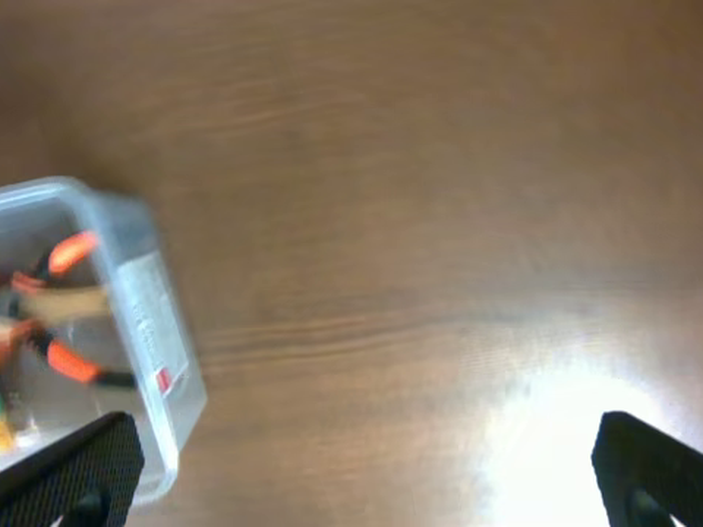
### How far off is the spot at pixel (366,66) from whoever took this picture, in cm?
32.6

### Please determine whether the spot at pixel (114,417) is closer to the camera than the spot at pixel (418,275).
Yep

### For this image, determine the depth of the spot at pixel (403,227). Use cm.
34.3

### Depth to the spot at pixel (19,334), please. Use cm.
34.3

### Depth to the spot at pixel (639,141), please. Use cm.
33.1

